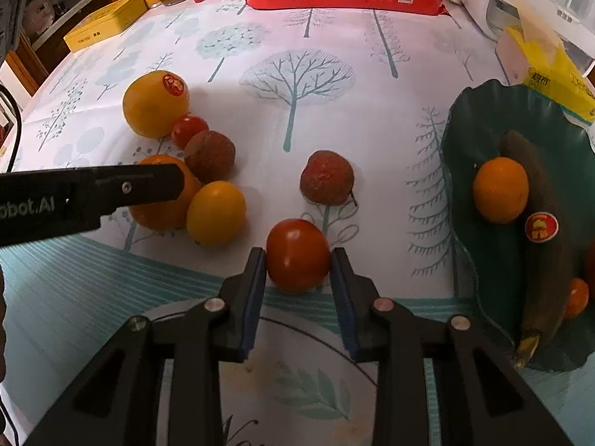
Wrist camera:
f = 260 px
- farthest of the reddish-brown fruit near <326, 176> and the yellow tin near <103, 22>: yellow tin
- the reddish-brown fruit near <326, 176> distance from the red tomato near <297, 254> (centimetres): 4.4
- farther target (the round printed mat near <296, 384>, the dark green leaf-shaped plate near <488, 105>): dark green leaf-shaped plate
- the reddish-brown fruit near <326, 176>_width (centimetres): 2.9
